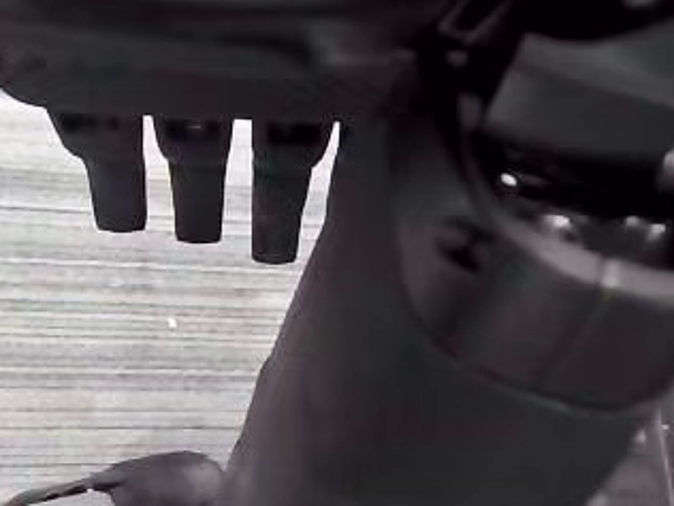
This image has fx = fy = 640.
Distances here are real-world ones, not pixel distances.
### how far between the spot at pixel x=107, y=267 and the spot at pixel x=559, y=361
59.6 centimetres.

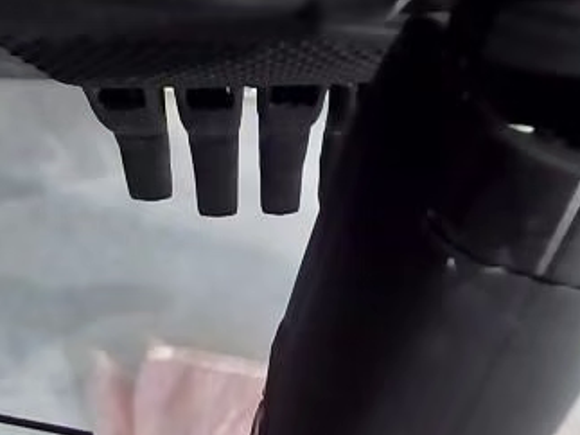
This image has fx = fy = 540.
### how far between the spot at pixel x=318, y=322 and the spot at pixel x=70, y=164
36.1 centimetres.

